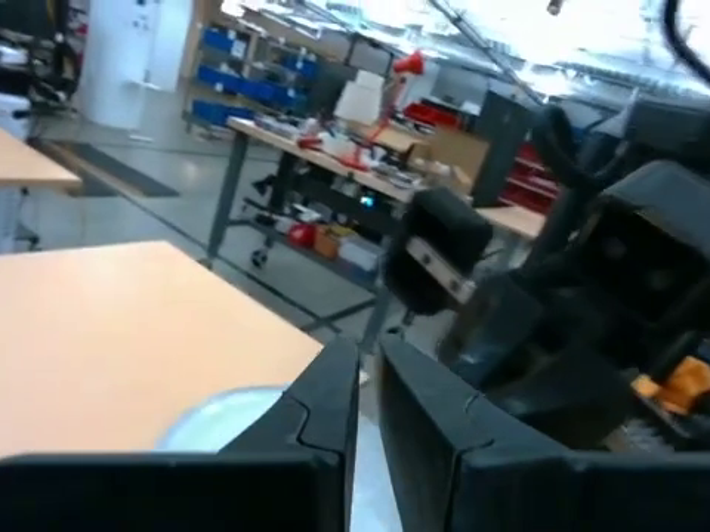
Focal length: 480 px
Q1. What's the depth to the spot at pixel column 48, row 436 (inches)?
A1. 24.0 in

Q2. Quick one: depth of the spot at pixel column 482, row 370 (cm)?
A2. 17.6 cm

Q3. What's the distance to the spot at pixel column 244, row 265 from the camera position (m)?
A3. 2.992 m

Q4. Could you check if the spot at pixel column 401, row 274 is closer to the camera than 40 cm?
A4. yes

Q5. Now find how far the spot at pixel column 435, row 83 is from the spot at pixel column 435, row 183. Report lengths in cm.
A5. 339.3 cm

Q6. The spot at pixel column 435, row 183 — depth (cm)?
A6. 224.8 cm

